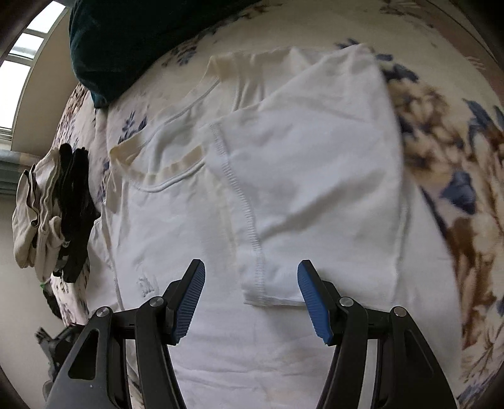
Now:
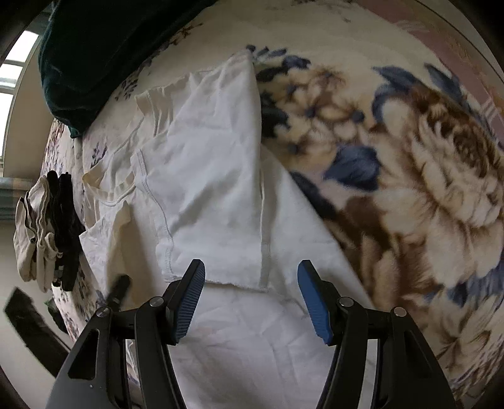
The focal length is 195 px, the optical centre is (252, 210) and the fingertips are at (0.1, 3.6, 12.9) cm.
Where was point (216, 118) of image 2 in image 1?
[347, 105]
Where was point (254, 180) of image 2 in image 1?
[398, 188]
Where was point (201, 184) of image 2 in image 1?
[326, 180]
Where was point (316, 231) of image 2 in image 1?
[440, 249]
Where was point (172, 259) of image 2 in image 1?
[266, 275]
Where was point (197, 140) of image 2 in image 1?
[316, 126]
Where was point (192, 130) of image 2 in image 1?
[305, 111]
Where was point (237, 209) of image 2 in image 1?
[374, 219]
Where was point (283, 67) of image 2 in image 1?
[395, 73]
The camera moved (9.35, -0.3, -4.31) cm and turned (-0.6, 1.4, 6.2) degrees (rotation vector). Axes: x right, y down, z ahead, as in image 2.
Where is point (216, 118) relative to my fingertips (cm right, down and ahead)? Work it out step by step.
In image 1: (347, 105)
Lens distortion: too large to triangulate
Estimated depth ~ 16.3 cm
Right of the camera ~ -3.3 cm
Down from the camera ~ -8.5 cm
From the fingertips = (right, down, depth) - fingertips = (-3.3, -8.5, 16.3) - (0.1, 3.6, 12.9) = (-3.4, -12.1, 3.4) cm
Between the fingers? no
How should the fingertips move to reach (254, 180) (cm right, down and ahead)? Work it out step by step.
In image 1: (398, 188)
Lens distortion: too large to triangulate
Estimated depth ~ 15.1 cm
Right of the camera = (x - centre x) * depth / focal length = (254 - 252) * 15.1 / 195 = 0.2 cm
Down from the camera = (y - centre y) * depth / focal length = (180 - 210) * 15.1 / 195 = -2.3 cm
From the fingertips = (right, down, depth) - fingertips = (0.2, -2.3, 15.1) - (0.1, 3.6, 12.9) = (0.1, -5.9, 2.2) cm
Between the fingers? no
